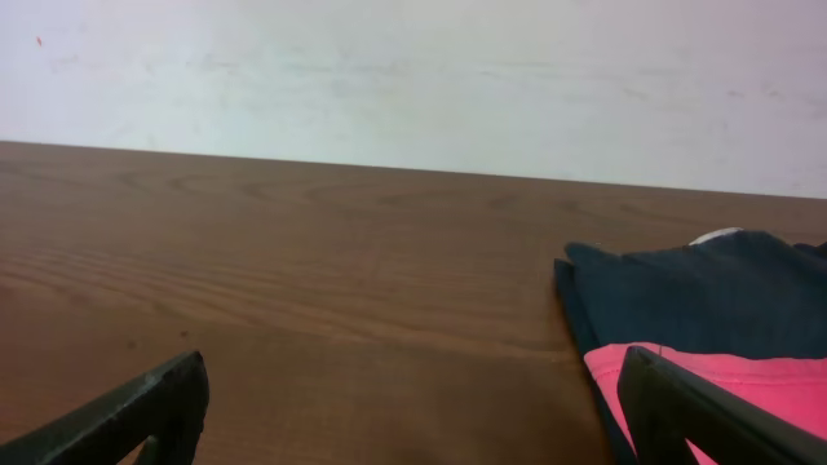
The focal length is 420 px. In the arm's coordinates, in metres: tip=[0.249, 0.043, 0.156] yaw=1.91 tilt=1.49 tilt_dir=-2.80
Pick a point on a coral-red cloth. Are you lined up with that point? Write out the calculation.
Coral-red cloth: at (779, 382)
Spot straight below the gripper: below the picture
Offset right in the picture ≈ 0.229 m
Offset up in the picture ≈ 0.117 m
Picture right, in the arm's axes = (cos(yaw), sin(yaw)) = (cos(1.91), sin(1.91)) = (-0.333, 0.943)
Picture up, in the arm's axes = (-sin(yaw), cos(yaw)) = (-0.943, -0.333)
Move = offset right × picture right + offset up × picture up = 0.229 × (-0.333, 0.943) + 0.117 × (-0.943, -0.333) = (-0.187, 0.177) m
Goal = tip + move = (0.249, 0.043) + (-0.187, 0.177) = (0.062, 0.220) m
Distance to move = √((-0.187)² + 0.177²) = 0.257 m
Lined up (within 0.02 m)? 0.257 ≥ 0.02, so no
